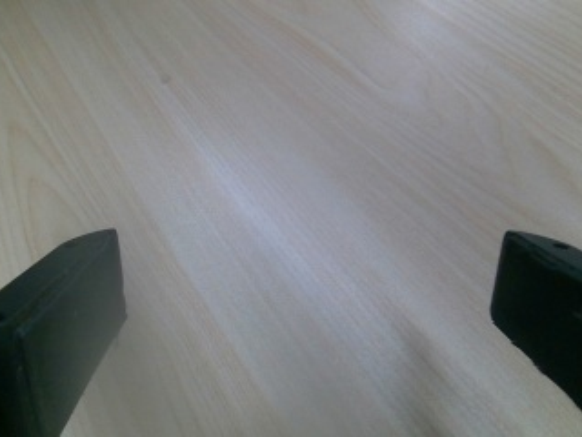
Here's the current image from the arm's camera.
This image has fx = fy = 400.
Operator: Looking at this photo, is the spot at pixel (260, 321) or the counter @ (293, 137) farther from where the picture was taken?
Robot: From the camera's viewpoint, the farther of the spot at pixel (260, 321) and the counter @ (293, 137) is the counter @ (293, 137).
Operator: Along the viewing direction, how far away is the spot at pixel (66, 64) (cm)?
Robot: Judging by eye, the spot at pixel (66, 64) is 21.3 cm from the camera.
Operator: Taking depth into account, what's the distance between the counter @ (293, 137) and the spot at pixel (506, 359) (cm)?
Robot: Between the counter @ (293, 137) and the spot at pixel (506, 359), the distance is 11.9 cm.
